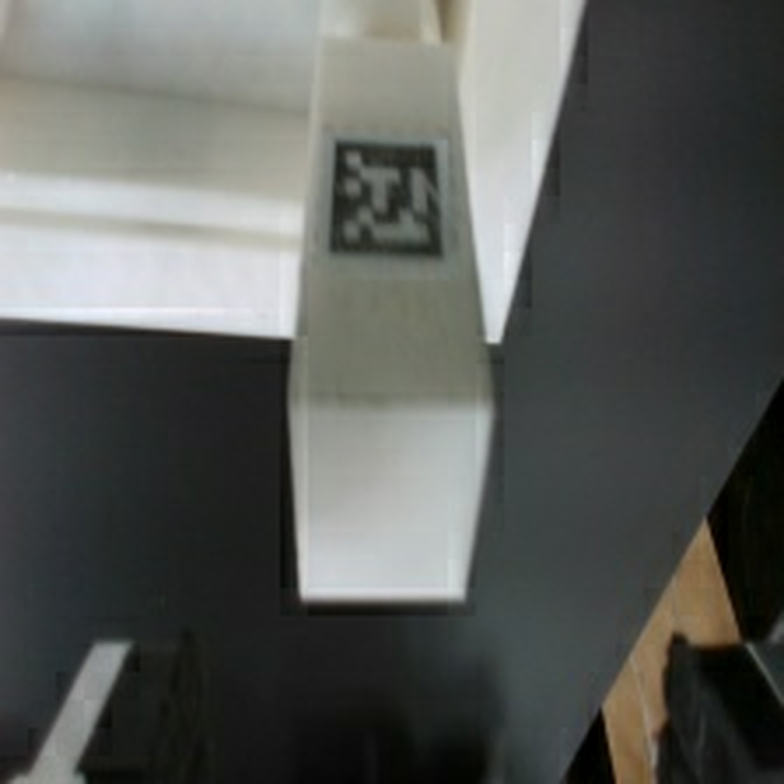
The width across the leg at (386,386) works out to 3 cm.
